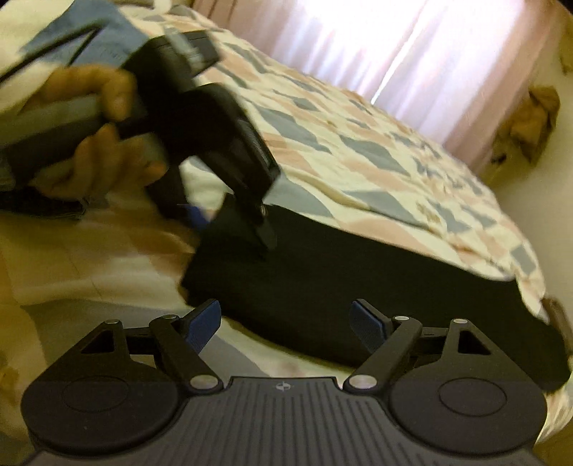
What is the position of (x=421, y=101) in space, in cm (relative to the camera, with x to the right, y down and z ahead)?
(102.0, -104.8, 157.7)

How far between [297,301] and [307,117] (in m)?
0.56

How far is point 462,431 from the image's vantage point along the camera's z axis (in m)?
0.04

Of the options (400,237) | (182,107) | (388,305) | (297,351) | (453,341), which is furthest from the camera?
(400,237)

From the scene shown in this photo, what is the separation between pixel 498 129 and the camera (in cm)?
151.5

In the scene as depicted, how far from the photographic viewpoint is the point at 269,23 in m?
1.35

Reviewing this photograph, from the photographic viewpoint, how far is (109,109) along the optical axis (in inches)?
4.77

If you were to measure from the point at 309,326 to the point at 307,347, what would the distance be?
0.02 m

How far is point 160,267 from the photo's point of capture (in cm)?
21.4

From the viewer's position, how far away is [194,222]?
250 millimetres

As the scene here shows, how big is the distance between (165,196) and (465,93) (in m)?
2.22

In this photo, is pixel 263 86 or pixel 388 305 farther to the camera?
pixel 263 86

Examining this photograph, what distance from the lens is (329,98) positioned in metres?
0.95

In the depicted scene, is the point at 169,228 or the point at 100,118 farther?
the point at 169,228

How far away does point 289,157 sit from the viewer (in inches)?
18.12

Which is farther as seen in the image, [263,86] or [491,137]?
[491,137]

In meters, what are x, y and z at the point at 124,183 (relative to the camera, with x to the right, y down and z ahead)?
(-0.107, -0.040, 0.155)

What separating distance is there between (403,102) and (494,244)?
4.662 ft

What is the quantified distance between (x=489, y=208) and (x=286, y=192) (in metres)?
0.94

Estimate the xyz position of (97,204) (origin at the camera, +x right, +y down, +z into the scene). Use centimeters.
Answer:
(-18.2, -3.8, 21.5)

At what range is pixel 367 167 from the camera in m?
0.58

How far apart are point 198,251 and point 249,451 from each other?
0.680ft

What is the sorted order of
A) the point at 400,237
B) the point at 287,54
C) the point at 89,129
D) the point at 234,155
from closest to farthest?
the point at 89,129 < the point at 234,155 < the point at 400,237 < the point at 287,54
